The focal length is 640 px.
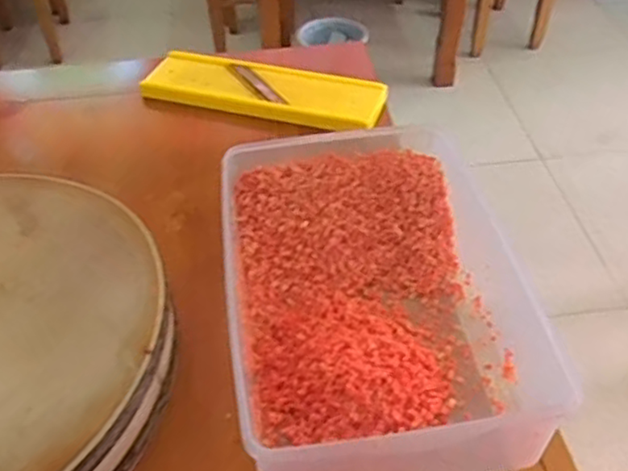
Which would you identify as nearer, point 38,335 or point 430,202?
point 38,335

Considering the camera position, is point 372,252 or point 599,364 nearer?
point 372,252

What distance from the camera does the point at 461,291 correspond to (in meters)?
0.649

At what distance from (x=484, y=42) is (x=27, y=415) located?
7.747 ft

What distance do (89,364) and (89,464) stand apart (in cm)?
7.9

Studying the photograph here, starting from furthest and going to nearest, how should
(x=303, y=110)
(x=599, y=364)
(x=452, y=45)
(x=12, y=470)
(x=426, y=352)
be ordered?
(x=452, y=45), (x=599, y=364), (x=303, y=110), (x=426, y=352), (x=12, y=470)

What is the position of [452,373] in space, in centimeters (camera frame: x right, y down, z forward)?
(12.6, 12.5, 58.2)

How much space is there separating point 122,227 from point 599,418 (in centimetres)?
112.6

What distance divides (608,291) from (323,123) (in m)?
1.168

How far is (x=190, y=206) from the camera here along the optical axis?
2.499ft

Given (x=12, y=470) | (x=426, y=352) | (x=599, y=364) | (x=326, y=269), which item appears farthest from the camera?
(x=599, y=364)

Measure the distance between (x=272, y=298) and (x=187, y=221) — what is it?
160 millimetres

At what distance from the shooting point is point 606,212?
6.548 ft

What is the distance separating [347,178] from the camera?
26.90 inches

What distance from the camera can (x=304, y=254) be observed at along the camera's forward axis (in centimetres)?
66.6

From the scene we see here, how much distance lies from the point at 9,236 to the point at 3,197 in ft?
0.196

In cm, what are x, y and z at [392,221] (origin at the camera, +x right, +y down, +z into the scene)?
(8.3, -1.5, 67.7)

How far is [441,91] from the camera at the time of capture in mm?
2293

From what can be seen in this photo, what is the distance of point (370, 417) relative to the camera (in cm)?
54.3

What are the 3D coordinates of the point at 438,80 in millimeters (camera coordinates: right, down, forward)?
(465, -578, 2385)

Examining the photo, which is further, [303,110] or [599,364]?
[599,364]

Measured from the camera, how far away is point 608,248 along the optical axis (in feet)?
5.795

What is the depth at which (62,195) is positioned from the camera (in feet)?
2.207
